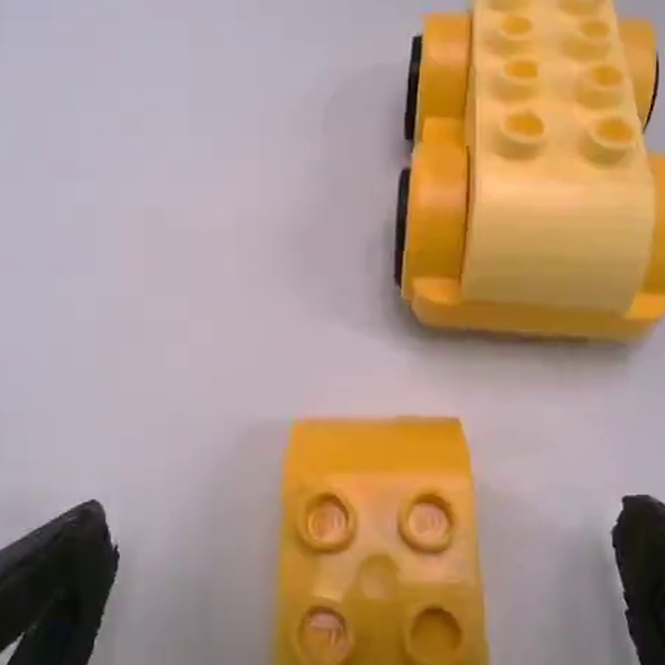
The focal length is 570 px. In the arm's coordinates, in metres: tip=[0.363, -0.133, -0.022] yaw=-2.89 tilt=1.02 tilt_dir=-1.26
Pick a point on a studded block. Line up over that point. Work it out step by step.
Studded block: at (380, 553)
Spot straight below the gripper: (365, 530)
Gap right in the picture ≈ 0.003 m
Gap up in the picture ≈ -0.005 m
Picture right, in the arm's axes = (cos(yaw), sin(yaw)) = (cos(-2.89), sin(-2.89)) = (-0.969, -0.249)
Picture up, in the arm's axes = (-sin(yaw), cos(yaw)) = (0.249, -0.969)
Move = gap right · picture right + gap up · picture up = 0.003 · (-0.969, -0.249) + (-0.005) · (0.249, -0.969) = (-0.004, 0.004) m
Goal = tip + move = (0.363, -0.133) + (-0.004, 0.004) = (0.359, -0.129) m
Distance to move = √((-0.004)² + 0.004²) = 0.006 m
Lined up before moving (within 0.02 m)? 0.006 < 0.02, so yes
